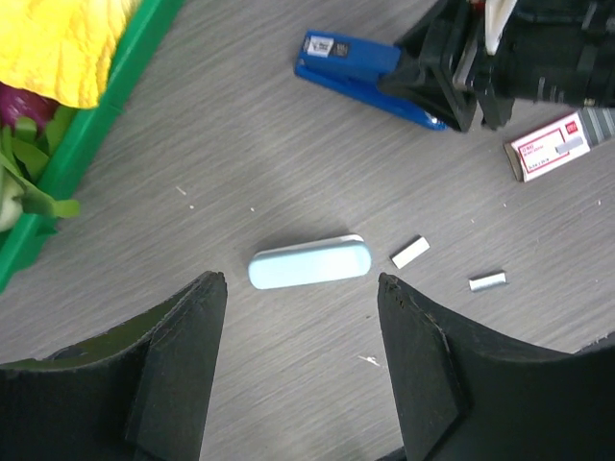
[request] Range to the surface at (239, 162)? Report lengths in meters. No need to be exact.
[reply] It's roughly 0.35 meters from the lens.
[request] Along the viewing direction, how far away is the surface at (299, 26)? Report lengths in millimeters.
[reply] 334 millimeters, roughly.
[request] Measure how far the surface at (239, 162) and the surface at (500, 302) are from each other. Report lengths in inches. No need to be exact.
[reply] Straight line: 11 inches.
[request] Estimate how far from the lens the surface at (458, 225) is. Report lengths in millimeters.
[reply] Roughly 360 millimeters.
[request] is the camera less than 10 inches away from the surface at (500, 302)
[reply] Nope.
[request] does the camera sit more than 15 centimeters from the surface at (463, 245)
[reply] Yep.
